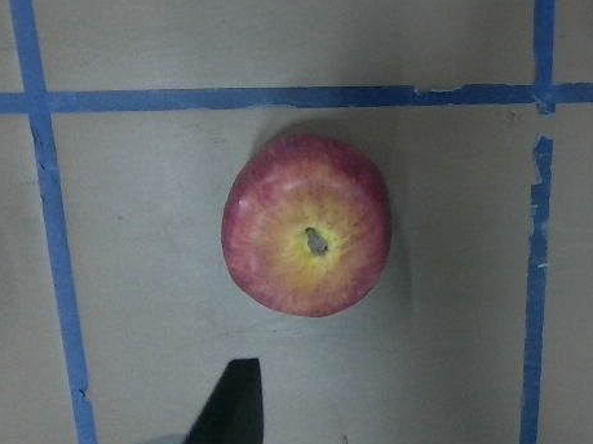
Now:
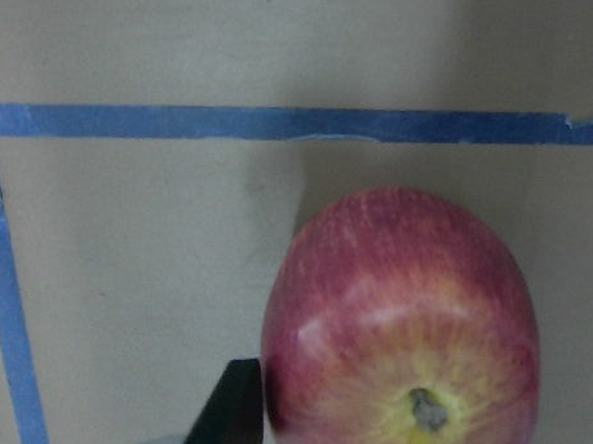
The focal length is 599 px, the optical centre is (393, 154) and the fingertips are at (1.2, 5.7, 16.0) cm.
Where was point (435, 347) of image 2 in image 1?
[315, 199]
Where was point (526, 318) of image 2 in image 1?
[374, 191]
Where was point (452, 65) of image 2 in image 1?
[341, 57]
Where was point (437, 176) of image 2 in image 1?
[333, 127]
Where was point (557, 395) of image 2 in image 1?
[425, 277]
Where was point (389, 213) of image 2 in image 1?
[296, 140]
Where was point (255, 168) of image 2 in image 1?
[219, 128]
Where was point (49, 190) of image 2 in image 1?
[86, 147]
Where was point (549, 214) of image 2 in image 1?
[409, 151]
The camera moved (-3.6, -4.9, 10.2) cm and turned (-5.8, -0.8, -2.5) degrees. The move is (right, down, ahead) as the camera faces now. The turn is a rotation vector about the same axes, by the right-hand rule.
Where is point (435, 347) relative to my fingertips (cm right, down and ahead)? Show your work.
Match in image 1: (315, 199)
Lens distortion: small
Without the rotation = (315, 199) rotated by (5.8, 0.8, 2.5) degrees = (323, 135)
Parallax in y = 135 - 347 = -212 px
Pixels from centre = 135 - 154 = -19 px
Depth = (focal length * move down - pixels from centre * move ahead) / parallax = (599 * (-4.9) - (-19) * 10.2) / (-212) = (-2935.1 - (-193.8)) / (-212) = -2741.3 / (-212) = 12.9 cm
Right of the camera = (x - centre x) * depth / focal length = (435 - 393) * 12.9 / 599 = 0.9 cm
Down from the camera = (y - centre y) * depth / focal length = (347 - 154) * 12.9 / 599 = 4.2 cm
From the fingertips = (right, down, depth) - fingertips = (0.9, 4.2, 12.9) - (1.2, 5.7, 16.0) = (-0.3, -1.5, -3.1) cm
Would closing now pinch that exact spot? no
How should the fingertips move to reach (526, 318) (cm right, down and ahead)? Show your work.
Match in image 1: (374, 191)
Lens distortion: small
Without the rotation = (374, 191) rotated by (5.8, 0.8, 2.5) degrees = (382, 130)
Parallax in y = 130 - 318 = -188 px
Pixels from centre = 130 - 154 = -24 px
Depth = (focal length * move down - pixels from centre * move ahead) / parallax = (599 * (-4.9) - (-24) * 10.2) / (-188) = (-2935.1 - (-244.8)) / (-188) = -2690.3 / (-188) = 14.3 cm
Right of the camera = (x - centre x) * depth / focal length = (526 - 393) * 14.3 / 599 = 3.2 cm
Down from the camera = (y - centre y) * depth / focal length = (318 - 154) * 14.3 / 599 = 3.9 cm
From the fingertips = (right, down, depth) - fingertips = (3.2, 3.9, 14.3) - (1.2, 5.7, 16.0) = (2.0, -1.8, -1.7) cm
Would closing now pinch that exact spot? no
